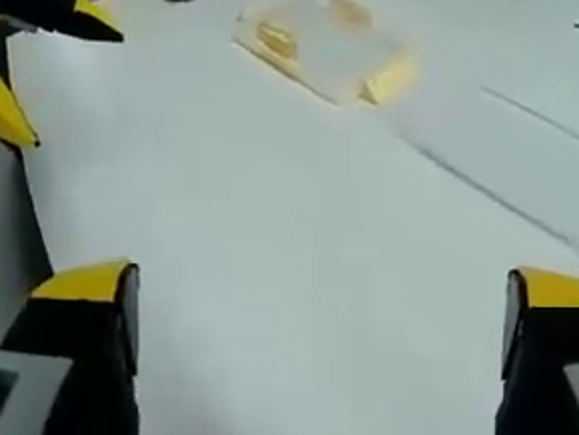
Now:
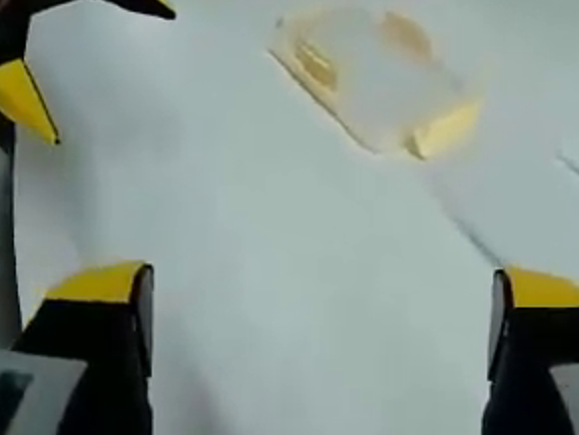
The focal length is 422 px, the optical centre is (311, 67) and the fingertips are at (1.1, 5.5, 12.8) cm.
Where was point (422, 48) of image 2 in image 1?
[364, 22]
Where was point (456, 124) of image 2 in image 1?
[398, 75]
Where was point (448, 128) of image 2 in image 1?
[392, 79]
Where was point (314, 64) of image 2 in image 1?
[276, 42]
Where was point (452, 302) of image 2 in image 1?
[412, 214]
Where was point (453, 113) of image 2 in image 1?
[392, 67]
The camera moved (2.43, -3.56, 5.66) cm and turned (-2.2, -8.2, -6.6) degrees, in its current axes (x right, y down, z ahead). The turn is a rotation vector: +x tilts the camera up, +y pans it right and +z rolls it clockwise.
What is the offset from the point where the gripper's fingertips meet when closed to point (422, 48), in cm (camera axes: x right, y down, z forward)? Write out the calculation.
Match in image 1: (364, 22)
Lens distortion: small
With the camera's turn undone = (364, 22) rotated by (2.2, 8.2, 6.6) degrees = (433, 14)
Shift in y = 14 - 48 = -34 px
Pixels from centre = 14 - 67 = -53 px
Depth = (focal length * move down - pixels from centre * move ahead) / shift = (422 * (-3.56) - (-53) * 5.66) / (-34) = (-1502.32 - (-299.98)) / (-34) = -1202.34 / (-34) = 35.4 cm
Right of the camera: about 9.5 cm
Down from the camera: about -1.6 cm
From the fingertips = (right, down, depth) - fingertips = (9.5, -1.6, 35.4) - (1.1, 5.5, 12.8) = (8.4, -7.1, 22.6) cm
Between the fingers? no
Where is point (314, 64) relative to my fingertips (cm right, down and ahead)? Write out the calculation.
Match in image 1: (276, 42)
Lens distortion: small
With the camera's turn undone = (276, 42) rotated by (2.2, 8.2, 6.6) degrees = (340, 25)
Shift in y = 25 - 64 = -39 px
Pixels from centre = 25 - 67 = -42 px
Depth = (focal length * move down - pixels from centre * move ahead) / shift = (422 * (-3.56) - (-42) * 5.66) / (-39) = (-1502.32 - (-237.72)) / (-39) = -1264.6 / (-39) = 32.4 cm
Right of the camera = (x - centre x) * depth / focal length = (314 - 311) * 32.4 / 422 = 0.2 cm
Down from the camera = (y - centre y) * depth / focal length = (64 - 67) * 32.4 / 422 = -0.2 cm
From the fingertips = (right, down, depth) - fingertips = (0.2, -0.2, 32.4) - (1.1, 5.5, 12.8) = (-0.9, -5.7, 19.6) cm
Between the fingers? no
